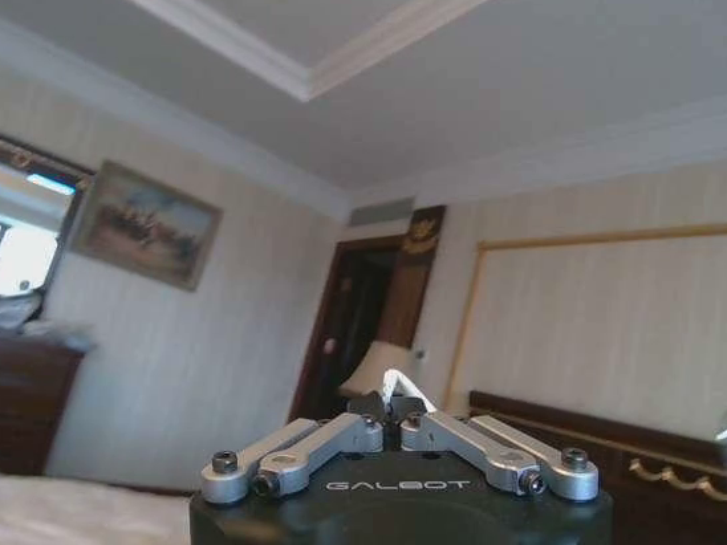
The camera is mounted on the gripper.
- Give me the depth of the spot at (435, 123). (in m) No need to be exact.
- 2.87 m
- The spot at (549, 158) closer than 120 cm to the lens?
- nope
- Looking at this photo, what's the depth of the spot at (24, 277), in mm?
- 2972 mm
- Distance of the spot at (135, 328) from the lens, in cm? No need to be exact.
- 335 cm
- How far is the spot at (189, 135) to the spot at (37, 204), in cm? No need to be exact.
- 106 cm
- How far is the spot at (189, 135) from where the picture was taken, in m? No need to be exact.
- 3.59 m
